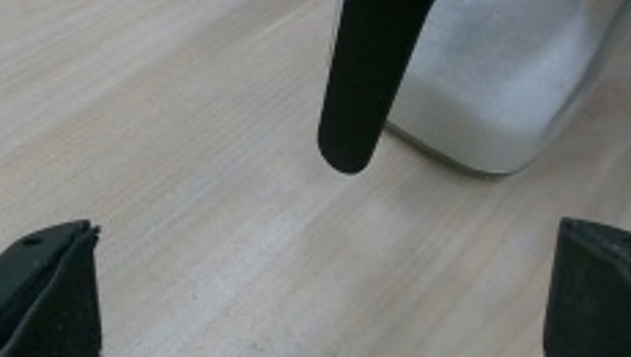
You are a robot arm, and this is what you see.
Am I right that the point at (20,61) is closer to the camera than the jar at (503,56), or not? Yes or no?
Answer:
No.
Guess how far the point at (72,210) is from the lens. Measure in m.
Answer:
I'd estimate 0.158 metres.
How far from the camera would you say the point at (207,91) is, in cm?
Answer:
It's roughly 19.2 centimetres from the lens.
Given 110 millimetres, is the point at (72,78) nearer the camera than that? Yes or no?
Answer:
No.
